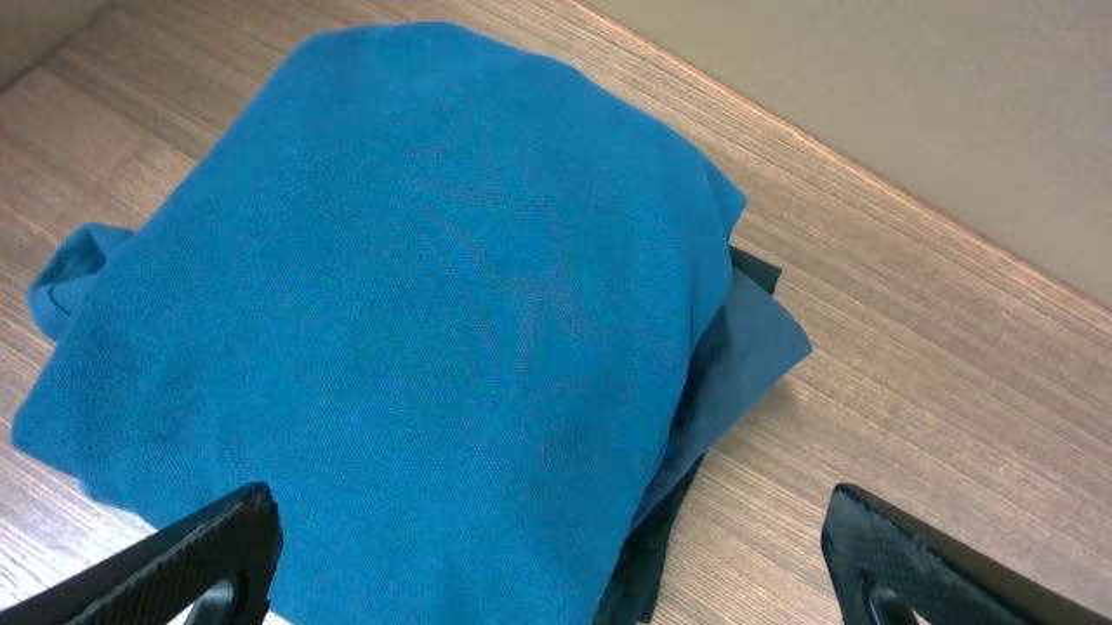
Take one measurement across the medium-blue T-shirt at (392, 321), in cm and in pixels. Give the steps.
Physical span ≈ 26.6 cm
Endpoints: (175, 189), (682, 499)
Apparent span = sqrt((682 - 175)^2 + (499 - 189)^2) = 594 px
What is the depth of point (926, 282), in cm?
39.8
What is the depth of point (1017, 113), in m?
0.319
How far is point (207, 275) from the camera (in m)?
0.196
